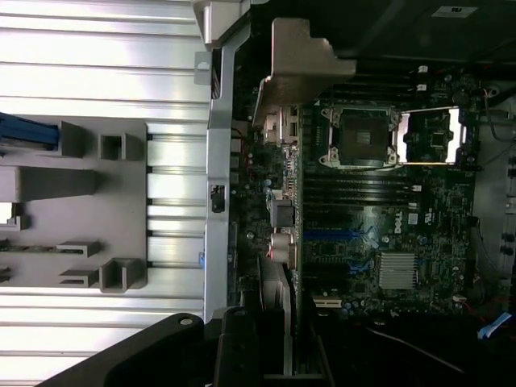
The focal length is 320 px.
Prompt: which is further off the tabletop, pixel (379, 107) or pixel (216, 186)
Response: pixel (216, 186)

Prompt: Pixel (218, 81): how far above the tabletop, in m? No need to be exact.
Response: 0.15

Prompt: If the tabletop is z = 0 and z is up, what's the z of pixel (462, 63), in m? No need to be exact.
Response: 0.02

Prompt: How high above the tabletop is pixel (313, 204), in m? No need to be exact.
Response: 0.02

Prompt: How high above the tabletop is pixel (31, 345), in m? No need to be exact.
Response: 0.00

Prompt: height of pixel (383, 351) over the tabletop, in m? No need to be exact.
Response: 0.30

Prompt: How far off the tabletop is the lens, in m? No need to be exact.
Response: 0.39

